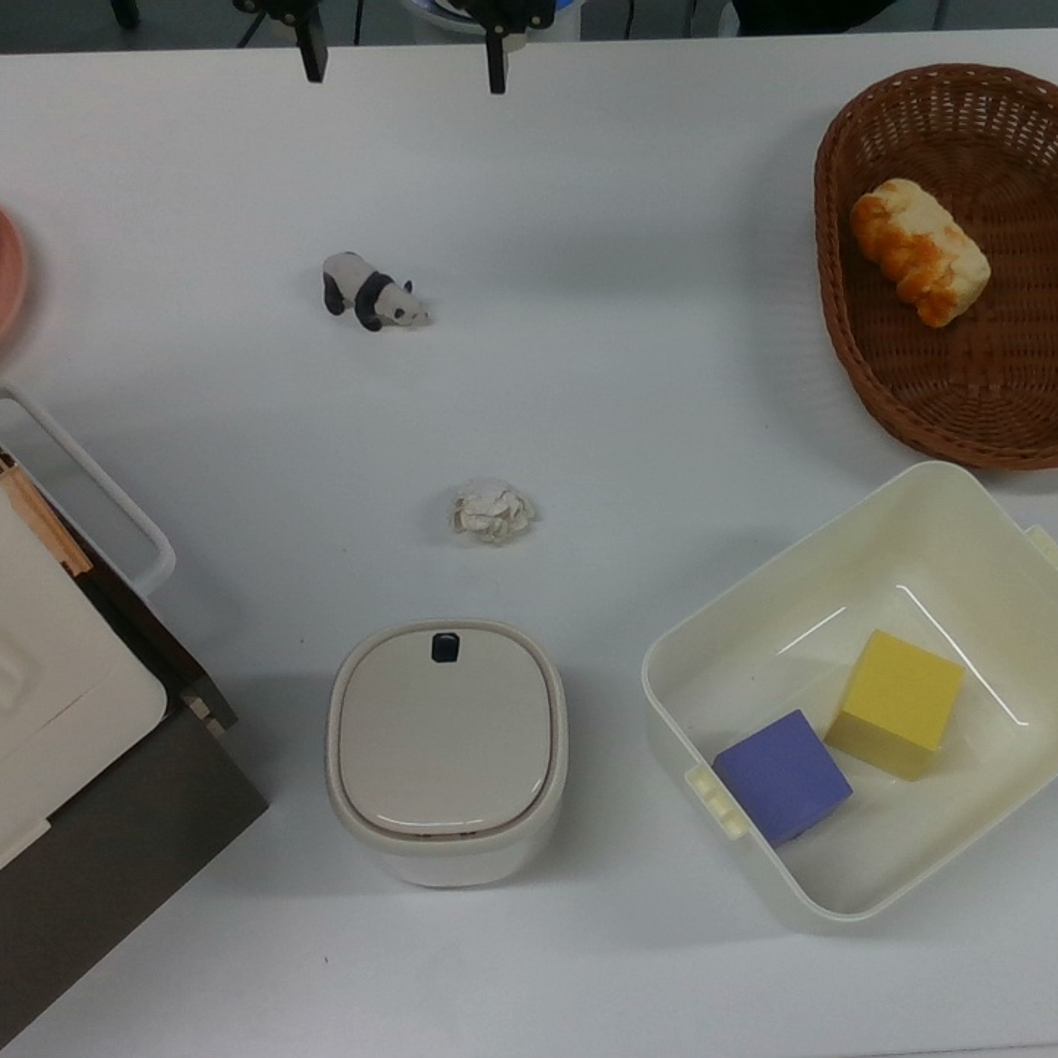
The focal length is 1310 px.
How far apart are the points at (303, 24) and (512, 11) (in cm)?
10.3
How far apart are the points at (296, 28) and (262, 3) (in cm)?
2.3
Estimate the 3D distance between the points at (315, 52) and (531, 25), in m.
0.113
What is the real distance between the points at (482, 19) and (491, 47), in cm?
1.8
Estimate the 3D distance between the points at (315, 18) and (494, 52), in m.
0.091
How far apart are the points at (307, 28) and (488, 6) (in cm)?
9.2
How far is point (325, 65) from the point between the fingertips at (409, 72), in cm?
4.3
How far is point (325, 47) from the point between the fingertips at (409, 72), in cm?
4.4
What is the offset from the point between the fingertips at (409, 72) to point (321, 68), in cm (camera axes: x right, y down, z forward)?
-4.3, 0.1, -0.9
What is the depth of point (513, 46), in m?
0.644
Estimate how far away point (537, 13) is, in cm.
61.2
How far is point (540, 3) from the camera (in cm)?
60.6
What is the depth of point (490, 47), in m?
0.633
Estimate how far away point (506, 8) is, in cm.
61.9
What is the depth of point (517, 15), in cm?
62.0
